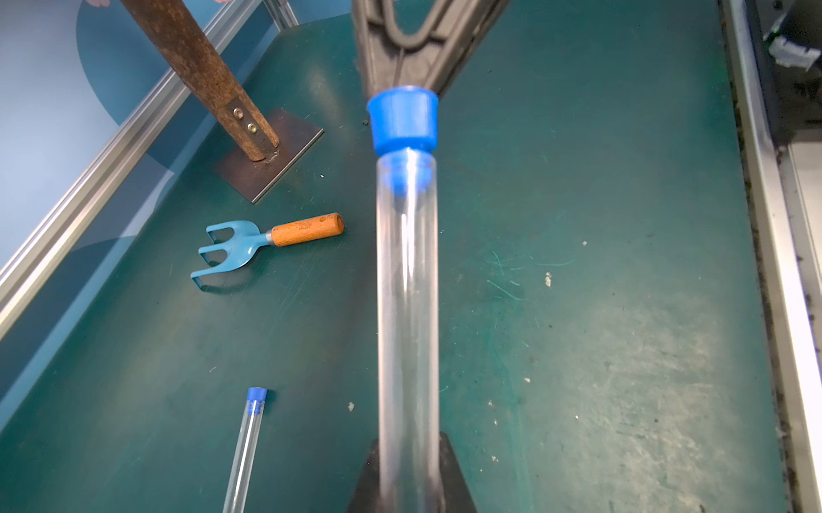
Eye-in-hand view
If a torch held at the camera lights two identical objects, which ends up lit more weakly, the blue stopper at (403, 107) or the test tube at (255, 401)? The test tube.
If a scanner read this picture from top to bottom, which of the blue stopper at (403, 107) or the test tube at (255, 401) would get scanned last? The test tube.
A person facing toward the camera: which side of the test tube at (255, 401) is the blue stopper at (403, 107) on for them, left or right? Left.
Is it correct to say that the test tube at (255, 401) sits farther from the camera than the blue stopper at (403, 107)? Yes.
Turn the picture upside down. Is the test tube at (255, 401) now to the right or left of the blue stopper at (403, 107)? Right.
